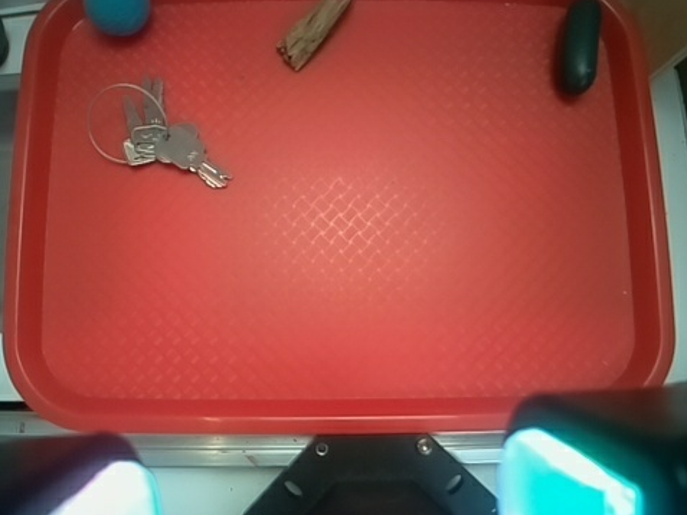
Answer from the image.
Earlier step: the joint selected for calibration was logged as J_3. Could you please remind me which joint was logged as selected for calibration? J_3
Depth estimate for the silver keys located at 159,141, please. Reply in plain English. I'd estimate 30.1 centimeters.
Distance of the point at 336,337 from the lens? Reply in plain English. Depth: 28.5 centimeters.
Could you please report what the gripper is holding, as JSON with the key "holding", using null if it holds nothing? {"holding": null}
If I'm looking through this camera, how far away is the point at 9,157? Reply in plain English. That's 36.1 centimeters.
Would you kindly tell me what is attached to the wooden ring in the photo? The ring is thin metal, not wooden; it holds keys.
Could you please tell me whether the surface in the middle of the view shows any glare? Yes, a soft patch of glare.
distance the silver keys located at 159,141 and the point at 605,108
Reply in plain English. About 29.0 centimeters apart.
